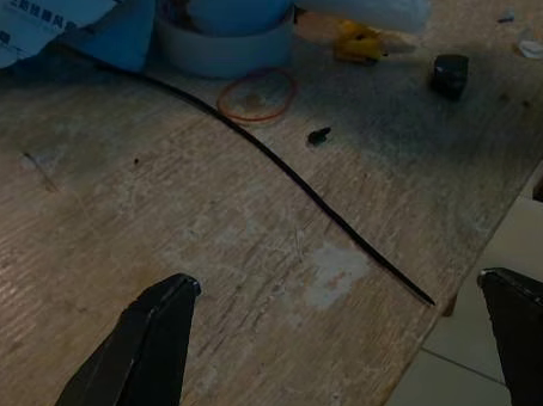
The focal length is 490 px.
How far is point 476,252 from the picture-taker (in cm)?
19.4

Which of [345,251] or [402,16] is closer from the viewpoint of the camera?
[345,251]

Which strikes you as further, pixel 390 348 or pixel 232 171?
pixel 232 171

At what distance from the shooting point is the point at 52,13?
23.5 cm

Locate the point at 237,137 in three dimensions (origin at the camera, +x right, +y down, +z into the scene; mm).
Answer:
(-16, -30, 232)

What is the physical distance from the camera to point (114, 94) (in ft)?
0.822

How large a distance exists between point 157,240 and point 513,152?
17.6 centimetres

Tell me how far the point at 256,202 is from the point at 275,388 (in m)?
0.079

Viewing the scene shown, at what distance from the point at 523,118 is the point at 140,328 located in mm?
246

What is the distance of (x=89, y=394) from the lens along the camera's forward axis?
0.069 meters

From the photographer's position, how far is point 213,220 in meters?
0.195

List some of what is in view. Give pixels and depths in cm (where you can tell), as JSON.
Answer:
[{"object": "thin black cable", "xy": [285, 168]}, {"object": "white round tub", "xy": [225, 36], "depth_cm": 25.8}, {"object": "yellow scrap", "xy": [361, 41], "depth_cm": 28.8}, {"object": "torn blue-and-white carton", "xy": [58, 2], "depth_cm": 23.3}, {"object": "red rubber band", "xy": [257, 96]}]

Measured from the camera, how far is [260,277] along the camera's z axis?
17.8 centimetres

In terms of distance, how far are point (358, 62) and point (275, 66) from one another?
50mm

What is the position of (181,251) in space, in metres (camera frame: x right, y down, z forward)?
(-0.033, 0.018, 0.183)

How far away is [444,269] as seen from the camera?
18.6cm

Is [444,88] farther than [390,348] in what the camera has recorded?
Yes

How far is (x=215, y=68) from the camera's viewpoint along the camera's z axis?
26.3cm
